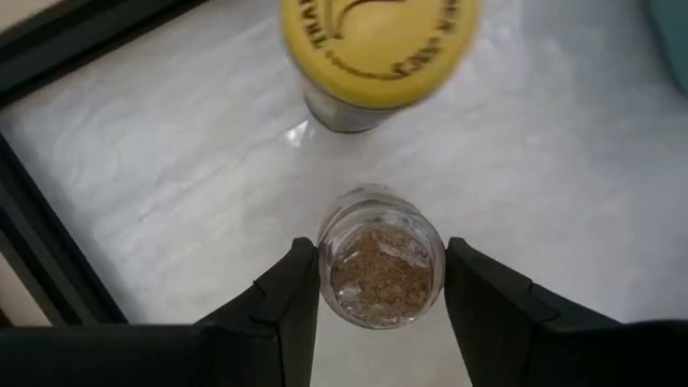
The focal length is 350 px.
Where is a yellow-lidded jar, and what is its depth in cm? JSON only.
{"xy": [378, 49], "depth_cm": 8.0}
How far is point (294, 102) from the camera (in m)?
0.184
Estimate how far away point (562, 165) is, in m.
0.200
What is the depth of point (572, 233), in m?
0.204
